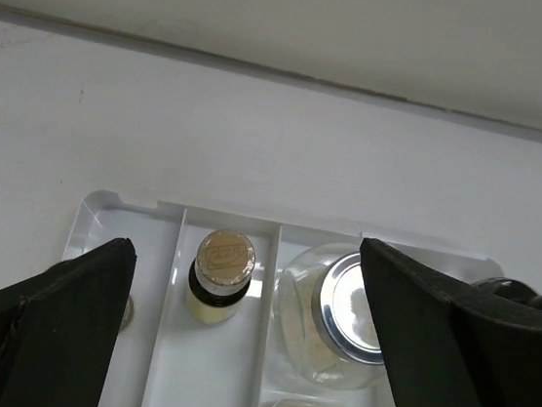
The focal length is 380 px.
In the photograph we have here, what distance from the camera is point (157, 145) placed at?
361 millimetres

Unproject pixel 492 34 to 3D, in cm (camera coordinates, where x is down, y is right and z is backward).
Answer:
(-15.9, 20.9, -36.2)

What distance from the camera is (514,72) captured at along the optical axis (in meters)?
0.402

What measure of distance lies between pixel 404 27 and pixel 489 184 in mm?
193

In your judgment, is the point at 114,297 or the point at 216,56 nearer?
the point at 114,297

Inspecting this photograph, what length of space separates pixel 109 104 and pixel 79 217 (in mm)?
129

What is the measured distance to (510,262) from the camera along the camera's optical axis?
0.389 metres

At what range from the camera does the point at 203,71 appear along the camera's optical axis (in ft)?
1.318

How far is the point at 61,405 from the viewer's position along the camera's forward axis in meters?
0.095

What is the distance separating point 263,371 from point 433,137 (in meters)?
0.307

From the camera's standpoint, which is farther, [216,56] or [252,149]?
[216,56]

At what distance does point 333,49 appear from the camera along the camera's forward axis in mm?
399

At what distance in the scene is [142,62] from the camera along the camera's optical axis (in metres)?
0.392

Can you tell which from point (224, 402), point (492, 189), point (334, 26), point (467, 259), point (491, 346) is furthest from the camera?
point (492, 189)

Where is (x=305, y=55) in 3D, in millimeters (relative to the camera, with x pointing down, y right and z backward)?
(-159, 37, -409)

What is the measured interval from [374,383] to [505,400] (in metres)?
0.264

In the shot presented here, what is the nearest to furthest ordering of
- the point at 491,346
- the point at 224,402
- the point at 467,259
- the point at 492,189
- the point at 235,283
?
the point at 491,346 < the point at 235,283 < the point at 224,402 < the point at 467,259 < the point at 492,189

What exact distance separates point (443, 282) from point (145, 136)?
32.3 cm

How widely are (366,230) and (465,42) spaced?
20.8 cm

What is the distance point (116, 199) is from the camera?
31.5cm

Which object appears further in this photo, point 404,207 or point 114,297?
point 404,207

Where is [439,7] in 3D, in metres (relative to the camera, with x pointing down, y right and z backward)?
(-0.175, 0.150, -0.342)

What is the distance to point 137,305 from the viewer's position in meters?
0.305
